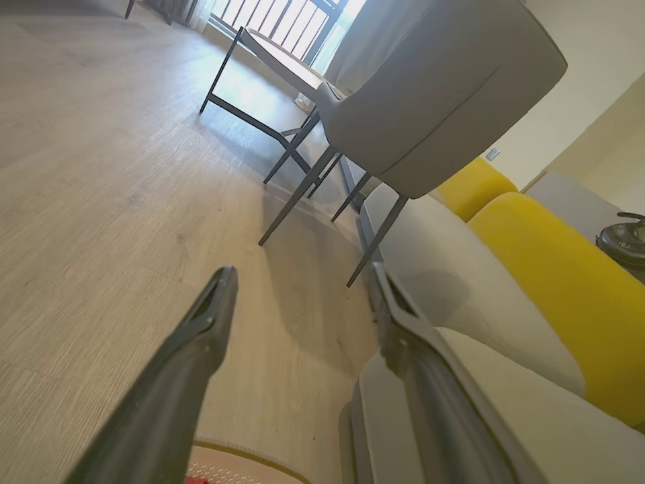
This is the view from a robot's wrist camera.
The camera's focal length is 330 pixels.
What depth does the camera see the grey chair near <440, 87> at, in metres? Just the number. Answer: 0.837
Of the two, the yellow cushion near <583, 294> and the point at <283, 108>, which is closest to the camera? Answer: yellow cushion near <583, 294>
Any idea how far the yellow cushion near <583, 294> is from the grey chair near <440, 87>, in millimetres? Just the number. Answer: 1037
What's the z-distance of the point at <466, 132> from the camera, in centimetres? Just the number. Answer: 91.9
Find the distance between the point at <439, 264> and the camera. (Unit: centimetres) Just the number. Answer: 112.1
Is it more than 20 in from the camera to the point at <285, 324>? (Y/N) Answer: Y
